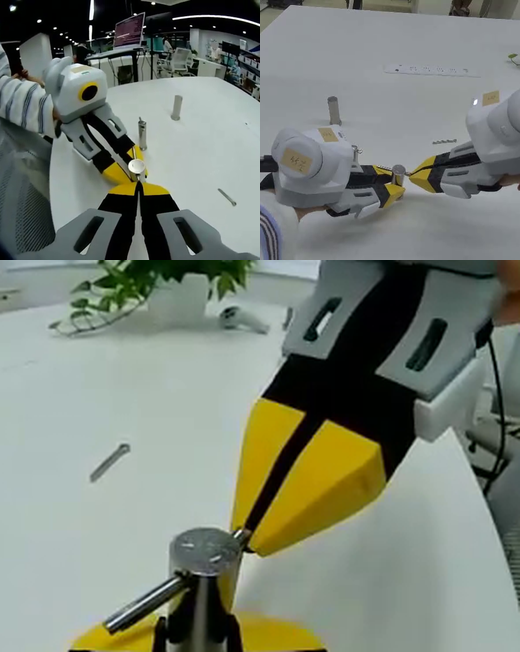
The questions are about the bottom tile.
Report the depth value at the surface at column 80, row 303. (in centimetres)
About 61.6 cm.

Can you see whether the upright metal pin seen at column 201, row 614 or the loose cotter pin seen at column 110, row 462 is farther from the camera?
The loose cotter pin.

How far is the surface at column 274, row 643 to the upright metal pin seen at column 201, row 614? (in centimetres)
About 2.5 cm.

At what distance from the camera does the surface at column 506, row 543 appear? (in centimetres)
About 25.7 cm.

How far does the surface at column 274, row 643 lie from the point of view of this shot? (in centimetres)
About 8.6 cm.

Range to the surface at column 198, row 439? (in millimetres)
About 303 mm.

